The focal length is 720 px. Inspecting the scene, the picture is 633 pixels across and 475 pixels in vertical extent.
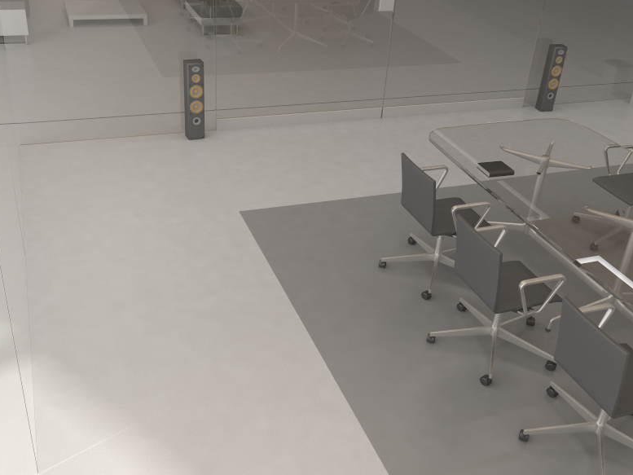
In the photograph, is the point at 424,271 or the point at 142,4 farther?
the point at 142,4

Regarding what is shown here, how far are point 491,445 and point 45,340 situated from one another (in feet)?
8.06

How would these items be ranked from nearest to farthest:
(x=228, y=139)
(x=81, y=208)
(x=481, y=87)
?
1. (x=81, y=208)
2. (x=228, y=139)
3. (x=481, y=87)

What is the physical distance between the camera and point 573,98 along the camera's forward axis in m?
8.13

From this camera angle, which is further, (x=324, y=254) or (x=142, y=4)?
(x=142, y=4)

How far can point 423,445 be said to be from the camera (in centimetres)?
354

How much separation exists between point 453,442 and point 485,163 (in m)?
1.90

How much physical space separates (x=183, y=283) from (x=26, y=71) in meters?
2.62

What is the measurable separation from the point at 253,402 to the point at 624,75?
6.51 m

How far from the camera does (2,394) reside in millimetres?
2164

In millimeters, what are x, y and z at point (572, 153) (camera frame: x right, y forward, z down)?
(1768, 4980, -580)

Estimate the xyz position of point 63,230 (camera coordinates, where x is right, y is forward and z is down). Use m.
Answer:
(-1.76, 5.05, -0.05)

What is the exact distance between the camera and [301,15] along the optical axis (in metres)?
6.49

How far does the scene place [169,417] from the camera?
359 centimetres

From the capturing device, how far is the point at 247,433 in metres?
3.54

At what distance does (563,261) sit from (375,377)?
175 centimetres

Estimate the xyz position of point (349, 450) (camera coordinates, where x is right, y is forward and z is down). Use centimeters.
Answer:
(16, 348, 103)

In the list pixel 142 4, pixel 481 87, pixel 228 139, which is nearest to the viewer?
pixel 142 4

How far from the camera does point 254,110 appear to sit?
6801mm

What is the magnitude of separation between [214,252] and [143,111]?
2.11 m

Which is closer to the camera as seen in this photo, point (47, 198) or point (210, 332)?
point (210, 332)

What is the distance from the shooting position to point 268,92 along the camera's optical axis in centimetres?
676

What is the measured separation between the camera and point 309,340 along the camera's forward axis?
418 centimetres
